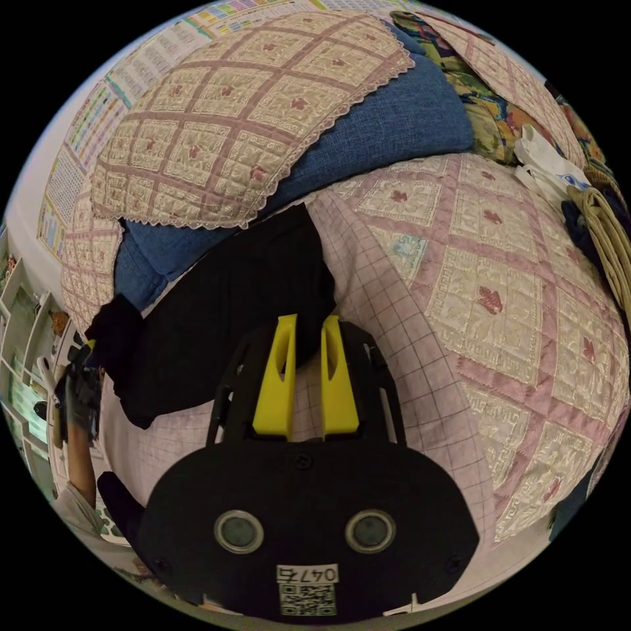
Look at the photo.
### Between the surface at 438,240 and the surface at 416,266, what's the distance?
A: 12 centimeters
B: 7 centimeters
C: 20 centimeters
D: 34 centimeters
B: 7 centimeters

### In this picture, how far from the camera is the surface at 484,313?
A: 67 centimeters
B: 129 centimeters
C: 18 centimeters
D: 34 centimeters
C: 18 centimeters

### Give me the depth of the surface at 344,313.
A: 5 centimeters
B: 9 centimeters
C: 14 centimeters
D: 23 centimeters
D: 23 centimeters

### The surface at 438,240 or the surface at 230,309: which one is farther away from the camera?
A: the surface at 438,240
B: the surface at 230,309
B: the surface at 230,309

